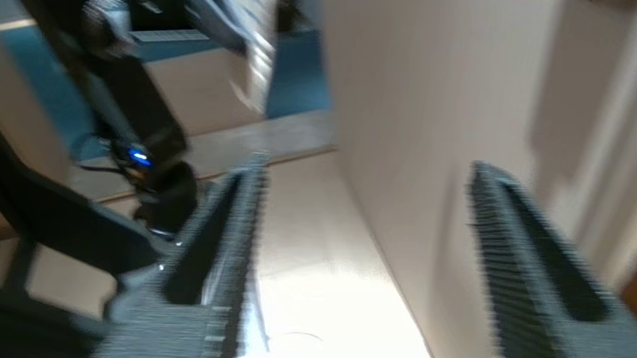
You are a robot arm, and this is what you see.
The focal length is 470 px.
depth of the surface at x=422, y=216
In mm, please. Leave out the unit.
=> 832
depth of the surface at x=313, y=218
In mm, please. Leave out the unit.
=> 1333
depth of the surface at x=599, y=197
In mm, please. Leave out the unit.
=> 386
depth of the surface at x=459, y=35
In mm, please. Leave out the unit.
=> 544
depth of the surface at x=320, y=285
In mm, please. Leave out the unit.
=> 1162
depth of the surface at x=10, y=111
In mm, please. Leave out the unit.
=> 1278
